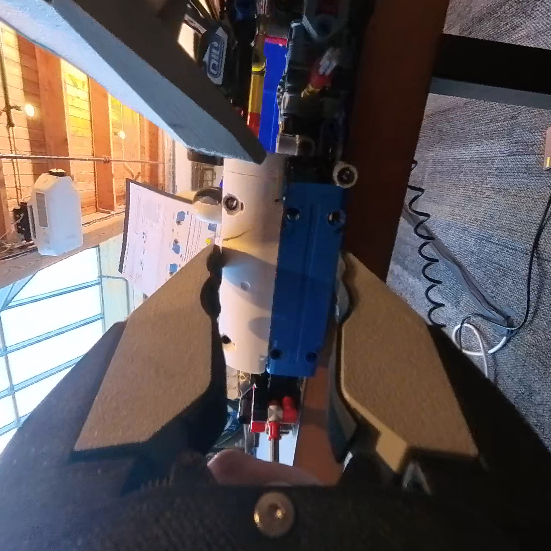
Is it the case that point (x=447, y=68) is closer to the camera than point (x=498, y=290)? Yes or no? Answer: yes
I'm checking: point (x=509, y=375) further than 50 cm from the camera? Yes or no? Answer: yes
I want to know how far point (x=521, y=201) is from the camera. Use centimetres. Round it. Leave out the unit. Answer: 91
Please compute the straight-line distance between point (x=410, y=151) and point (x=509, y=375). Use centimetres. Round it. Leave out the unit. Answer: 100
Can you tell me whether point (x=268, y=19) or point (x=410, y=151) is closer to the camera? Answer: point (x=268, y=19)
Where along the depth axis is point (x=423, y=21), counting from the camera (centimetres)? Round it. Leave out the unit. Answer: 13
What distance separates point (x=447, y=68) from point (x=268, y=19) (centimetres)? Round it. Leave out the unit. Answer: 43
